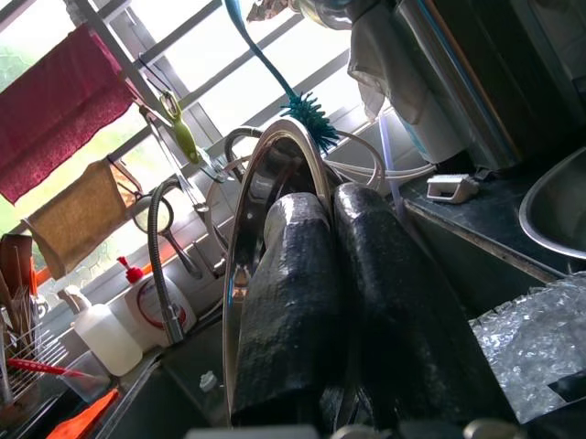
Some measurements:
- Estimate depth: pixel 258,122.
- about 0.689 meters
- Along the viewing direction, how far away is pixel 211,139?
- about 0.752 meters
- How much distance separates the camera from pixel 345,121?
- about 0.662 meters
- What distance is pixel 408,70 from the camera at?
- about 0.479 meters
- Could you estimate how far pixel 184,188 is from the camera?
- about 0.621 meters
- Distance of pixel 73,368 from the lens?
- about 0.696 meters
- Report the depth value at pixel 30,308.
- about 0.703 meters
